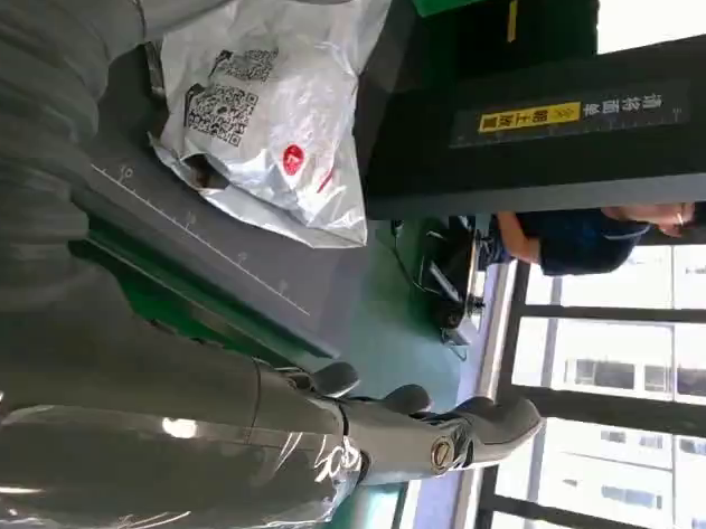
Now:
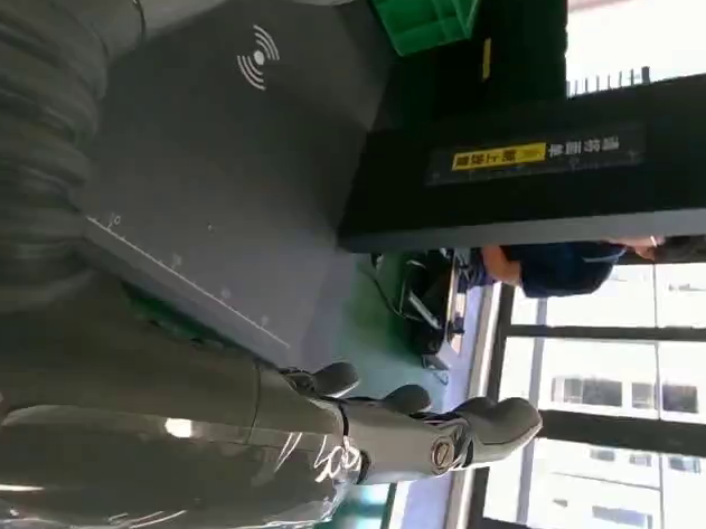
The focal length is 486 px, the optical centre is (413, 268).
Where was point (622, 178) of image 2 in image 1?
[665, 138]
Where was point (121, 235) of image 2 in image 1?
[134, 189]
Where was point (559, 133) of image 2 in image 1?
[595, 92]
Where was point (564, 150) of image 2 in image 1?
[600, 109]
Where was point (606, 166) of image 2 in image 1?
[647, 125]
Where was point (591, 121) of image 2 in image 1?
[629, 79]
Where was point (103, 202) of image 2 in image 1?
[115, 153]
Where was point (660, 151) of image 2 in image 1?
out of view
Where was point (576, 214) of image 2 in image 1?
[614, 176]
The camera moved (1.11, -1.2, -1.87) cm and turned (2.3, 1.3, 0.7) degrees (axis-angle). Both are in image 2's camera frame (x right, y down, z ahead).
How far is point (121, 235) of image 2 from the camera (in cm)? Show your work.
Match in image 1: (134, 189)
Lens distortion: small
With the camera's turn undone = (134, 189) rotated by (-2.3, -1.3, -0.7) degrees = (120, 211)
Shift in y = 211 - 235 = -24 px
Pixels from centre = 211 - 268 = -57 px
Depth = (focal length * move down - pixels from centre * move ahead) / shift = (486 * (-1.2) - (-57) * (-1.87)) / (-24) = (-583.2 - 106.59) / (-24) = -689.79 / (-24) = 28.7 cm
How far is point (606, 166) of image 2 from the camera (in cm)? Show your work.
Match in image 1: (647, 125)
Lens distortion: small
With the camera's turn undone = (647, 125) rotated by (-2.3, -1.3, -0.7) degrees = (630, 145)
Shift in x = 630 - 606 = 24 px
Pixels from centre = 630 - 413 = 217 px
Depth = (focal length * move right - pixels from centre * move ahead) / shift = (486 * 1.11 - 217 * (-1.87)) / 24 = (539.46 - (-405.79)) / 24 = 945.25 / 24 = 39.4 cm
